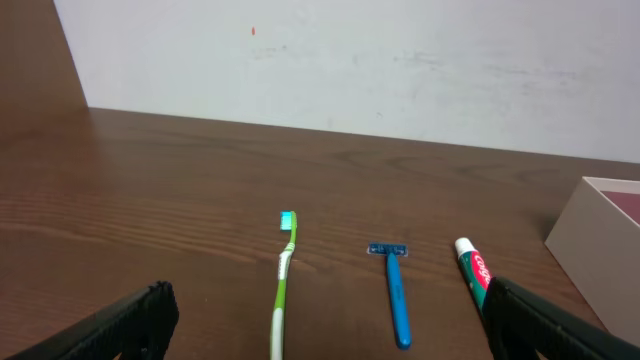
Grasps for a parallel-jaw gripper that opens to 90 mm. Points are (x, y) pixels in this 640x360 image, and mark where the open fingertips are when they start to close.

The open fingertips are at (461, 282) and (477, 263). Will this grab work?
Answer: No

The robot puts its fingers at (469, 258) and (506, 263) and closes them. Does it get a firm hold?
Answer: No

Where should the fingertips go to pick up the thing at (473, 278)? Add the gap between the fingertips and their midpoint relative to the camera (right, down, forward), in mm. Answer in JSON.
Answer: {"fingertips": [[450, 242], [483, 310]], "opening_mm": 89, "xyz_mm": [143, 92, 325]}

